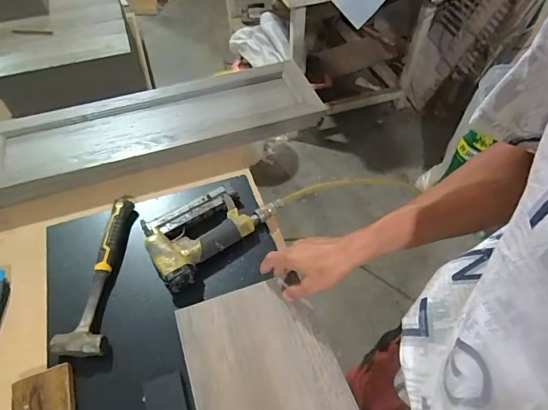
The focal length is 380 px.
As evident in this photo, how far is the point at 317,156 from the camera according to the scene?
2032 mm

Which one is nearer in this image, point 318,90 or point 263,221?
point 263,221

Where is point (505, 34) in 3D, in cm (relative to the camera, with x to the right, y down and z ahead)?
(108.6, -79.8, 184.4)

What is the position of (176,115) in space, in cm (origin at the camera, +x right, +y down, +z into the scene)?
(-20.5, -18.6, 79.1)

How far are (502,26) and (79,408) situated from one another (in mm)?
2191

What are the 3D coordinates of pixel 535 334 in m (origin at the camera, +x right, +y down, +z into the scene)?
(0.168, 0.084, 0.241)

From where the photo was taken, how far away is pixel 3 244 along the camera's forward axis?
0.643 m

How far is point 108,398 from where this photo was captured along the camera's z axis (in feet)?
1.612

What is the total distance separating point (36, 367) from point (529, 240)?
609 mm

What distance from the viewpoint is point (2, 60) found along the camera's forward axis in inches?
70.64

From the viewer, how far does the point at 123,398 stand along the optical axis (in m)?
0.493

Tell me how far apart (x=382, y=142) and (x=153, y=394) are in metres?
1.952

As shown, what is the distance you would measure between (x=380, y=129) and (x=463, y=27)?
0.590m

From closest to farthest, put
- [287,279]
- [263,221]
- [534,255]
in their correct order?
1. [534,255]
2. [287,279]
3. [263,221]

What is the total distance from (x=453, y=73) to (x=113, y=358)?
2.120 metres

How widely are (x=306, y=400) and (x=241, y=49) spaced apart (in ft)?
6.780

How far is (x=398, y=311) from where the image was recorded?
148.6 cm

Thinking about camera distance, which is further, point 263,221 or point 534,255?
point 263,221

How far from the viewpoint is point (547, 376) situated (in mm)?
234

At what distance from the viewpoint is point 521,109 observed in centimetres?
33.7

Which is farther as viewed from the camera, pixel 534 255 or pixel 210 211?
pixel 210 211

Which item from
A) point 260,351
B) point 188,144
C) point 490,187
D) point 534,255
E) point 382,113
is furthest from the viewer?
point 382,113

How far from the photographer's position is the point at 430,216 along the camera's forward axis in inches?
17.32
